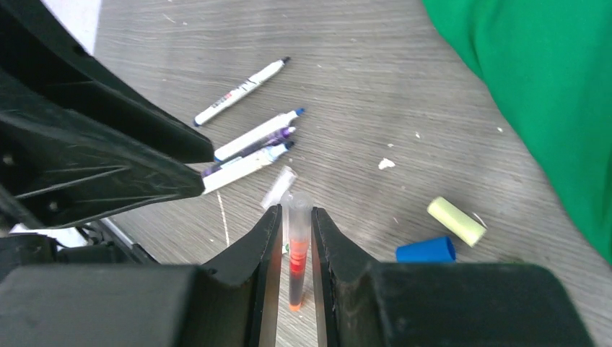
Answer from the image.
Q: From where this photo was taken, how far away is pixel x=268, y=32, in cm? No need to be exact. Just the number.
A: 28
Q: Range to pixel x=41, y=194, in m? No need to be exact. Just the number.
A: 0.15
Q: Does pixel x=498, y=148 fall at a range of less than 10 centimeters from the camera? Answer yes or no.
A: no
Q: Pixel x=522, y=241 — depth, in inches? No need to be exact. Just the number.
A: 6
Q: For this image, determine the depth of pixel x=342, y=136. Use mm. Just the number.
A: 229
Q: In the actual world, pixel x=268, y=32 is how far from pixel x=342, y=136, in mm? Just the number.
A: 128
